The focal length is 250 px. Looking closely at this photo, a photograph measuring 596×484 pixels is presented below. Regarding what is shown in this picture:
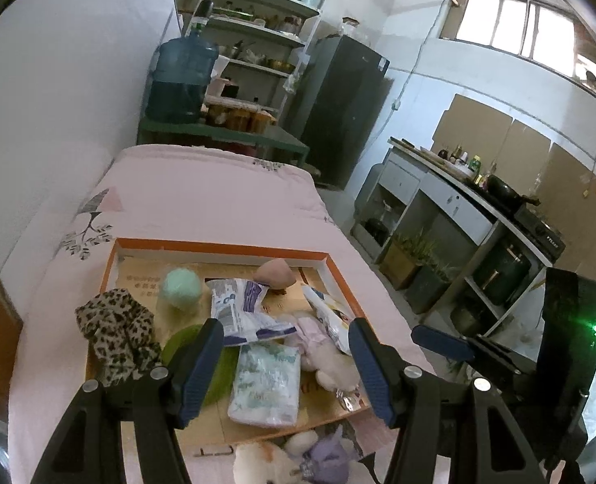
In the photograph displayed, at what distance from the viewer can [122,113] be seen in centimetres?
50.7

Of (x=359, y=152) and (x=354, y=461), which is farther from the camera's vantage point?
(x=359, y=152)

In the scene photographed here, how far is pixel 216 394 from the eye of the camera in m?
0.169

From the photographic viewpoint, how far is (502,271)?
93.3 cm

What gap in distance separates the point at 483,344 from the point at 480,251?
3.606 ft

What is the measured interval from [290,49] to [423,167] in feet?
5.696

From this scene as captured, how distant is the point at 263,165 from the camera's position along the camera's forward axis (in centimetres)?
68.5

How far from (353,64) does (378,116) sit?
2.079 ft

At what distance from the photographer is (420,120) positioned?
1.813 meters

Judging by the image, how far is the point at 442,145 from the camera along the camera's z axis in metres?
1.625

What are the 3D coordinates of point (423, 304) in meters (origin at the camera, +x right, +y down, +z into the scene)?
(0.703, 0.337, 1.239)

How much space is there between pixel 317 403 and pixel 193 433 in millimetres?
123

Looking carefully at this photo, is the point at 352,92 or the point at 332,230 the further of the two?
the point at 352,92

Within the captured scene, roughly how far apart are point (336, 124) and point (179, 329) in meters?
2.297

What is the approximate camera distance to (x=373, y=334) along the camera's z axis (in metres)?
0.099

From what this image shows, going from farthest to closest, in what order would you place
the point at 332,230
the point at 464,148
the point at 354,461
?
the point at 464,148, the point at 332,230, the point at 354,461

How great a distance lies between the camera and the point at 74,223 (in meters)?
0.273

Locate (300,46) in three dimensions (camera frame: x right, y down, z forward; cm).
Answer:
(4.5, -178.7, 176.7)

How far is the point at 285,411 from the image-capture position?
16.9cm

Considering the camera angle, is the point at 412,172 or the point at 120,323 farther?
the point at 412,172

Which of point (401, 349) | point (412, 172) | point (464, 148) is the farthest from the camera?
point (464, 148)

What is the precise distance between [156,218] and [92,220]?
0.361ft

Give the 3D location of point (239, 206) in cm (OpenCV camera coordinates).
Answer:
(-11.1, -6.8, 46.8)
